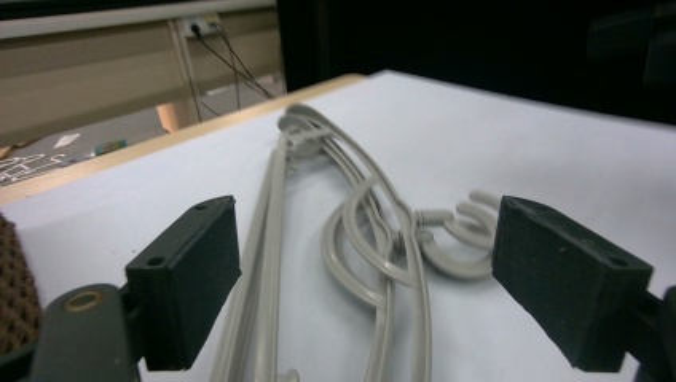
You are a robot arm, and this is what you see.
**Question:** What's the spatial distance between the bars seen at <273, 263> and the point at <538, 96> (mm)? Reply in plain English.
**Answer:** Looks like 933 mm.

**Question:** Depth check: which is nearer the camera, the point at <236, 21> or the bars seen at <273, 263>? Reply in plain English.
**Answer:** It's the bars seen at <273, 263>.

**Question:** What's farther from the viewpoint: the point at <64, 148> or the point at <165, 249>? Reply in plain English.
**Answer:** The farther one is the point at <64, 148>.

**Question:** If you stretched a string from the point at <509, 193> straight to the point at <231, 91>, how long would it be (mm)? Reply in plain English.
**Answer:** roughly 1682 mm

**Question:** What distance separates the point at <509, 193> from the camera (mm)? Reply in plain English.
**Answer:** It's 336 mm away.

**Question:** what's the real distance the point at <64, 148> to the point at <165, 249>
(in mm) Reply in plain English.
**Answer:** Roughly 2385 mm.

